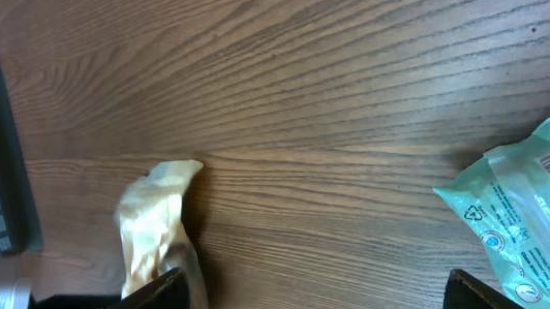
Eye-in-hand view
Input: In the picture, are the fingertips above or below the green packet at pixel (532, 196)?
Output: Below
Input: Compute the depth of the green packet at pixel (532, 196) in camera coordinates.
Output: Around 16.9cm
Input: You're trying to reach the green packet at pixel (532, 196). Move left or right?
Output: Right
